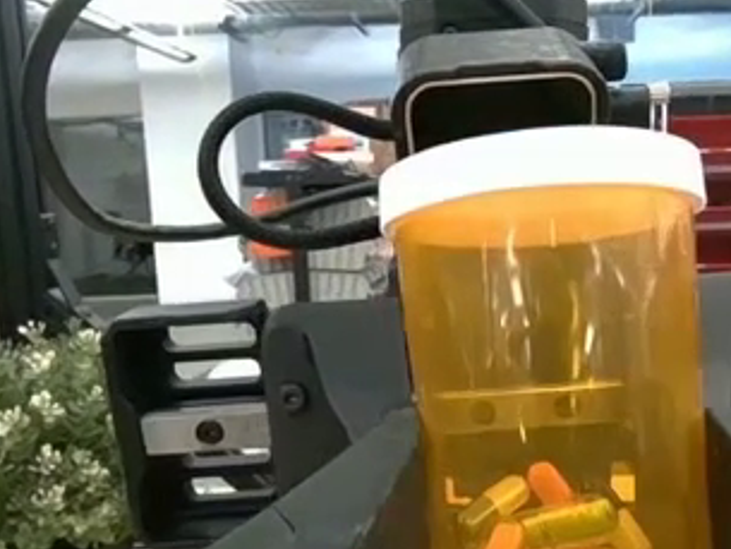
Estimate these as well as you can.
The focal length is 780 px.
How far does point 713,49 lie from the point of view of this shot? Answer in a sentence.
Point 713,49 is at a depth of 184.0 inches.
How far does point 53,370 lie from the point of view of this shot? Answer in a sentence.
Point 53,370 is at a depth of 20.3 inches.
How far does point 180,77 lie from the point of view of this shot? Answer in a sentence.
Point 180,77 is at a depth of 206.7 inches.
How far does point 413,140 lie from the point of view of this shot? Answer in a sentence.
Point 413,140 is at a depth of 7.0 inches.
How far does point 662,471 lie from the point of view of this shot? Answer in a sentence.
Point 662,471 is at a depth of 3.4 inches.
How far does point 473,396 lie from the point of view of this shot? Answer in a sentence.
Point 473,396 is at a depth of 3.6 inches.
